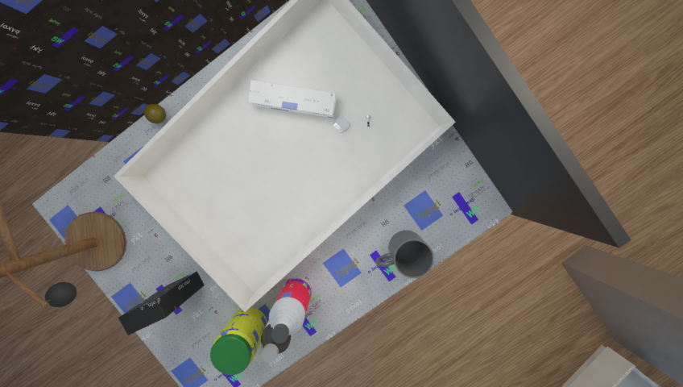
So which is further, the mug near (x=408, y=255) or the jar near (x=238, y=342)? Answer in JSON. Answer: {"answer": "mug"}
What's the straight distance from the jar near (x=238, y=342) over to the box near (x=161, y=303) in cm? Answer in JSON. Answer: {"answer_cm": 16.6}
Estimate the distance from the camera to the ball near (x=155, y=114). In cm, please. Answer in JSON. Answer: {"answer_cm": 69.5}
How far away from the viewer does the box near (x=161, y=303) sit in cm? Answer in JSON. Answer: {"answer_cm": 61.1}
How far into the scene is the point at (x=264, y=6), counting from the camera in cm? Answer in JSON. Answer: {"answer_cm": 107.5}
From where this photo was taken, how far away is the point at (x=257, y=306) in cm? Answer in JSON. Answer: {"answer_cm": 77.1}
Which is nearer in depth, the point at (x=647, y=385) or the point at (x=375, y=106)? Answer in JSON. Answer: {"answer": "point at (x=375, y=106)"}
